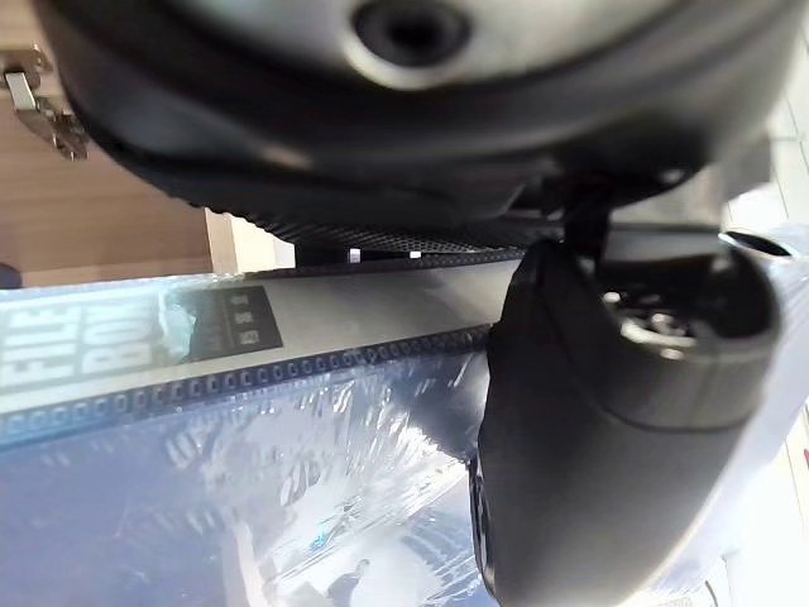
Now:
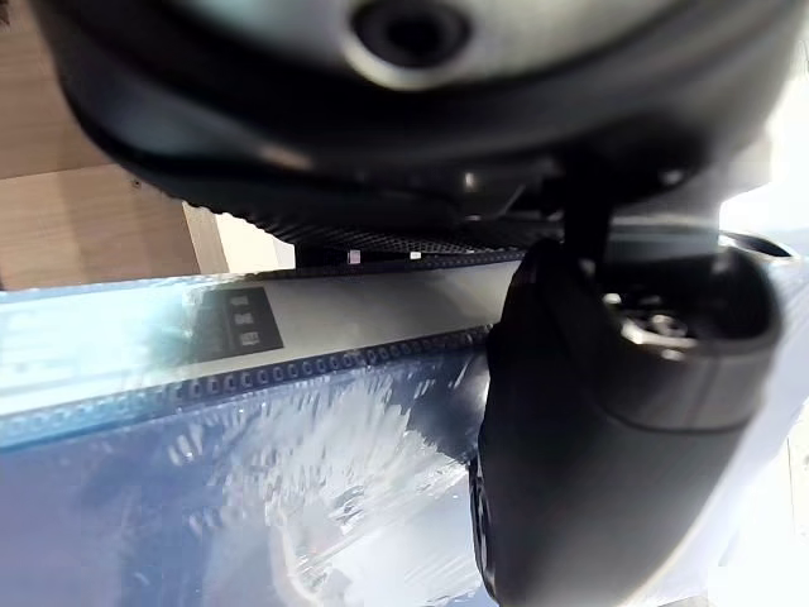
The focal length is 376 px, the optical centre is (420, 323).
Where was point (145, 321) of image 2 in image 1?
moved
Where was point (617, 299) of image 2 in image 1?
on the gripper
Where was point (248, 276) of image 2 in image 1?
on the gripper
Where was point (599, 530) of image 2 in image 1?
on the gripper
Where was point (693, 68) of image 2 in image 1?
on the gripper
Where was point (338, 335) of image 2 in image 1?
moved
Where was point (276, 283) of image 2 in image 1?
on the gripper
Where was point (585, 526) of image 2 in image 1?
on the gripper
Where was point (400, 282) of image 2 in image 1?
on the gripper
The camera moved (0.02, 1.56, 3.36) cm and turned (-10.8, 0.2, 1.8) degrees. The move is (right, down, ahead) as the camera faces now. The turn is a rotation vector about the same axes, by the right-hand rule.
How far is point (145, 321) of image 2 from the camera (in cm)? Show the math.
Same point in image 1: it moved, so can't triangulate
Estimated depth ≈ 7.3 cm
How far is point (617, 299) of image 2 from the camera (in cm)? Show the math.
Same point in image 1: it moves with the camera, so can't triangulate
Estimated depth ≈ 5.1 cm
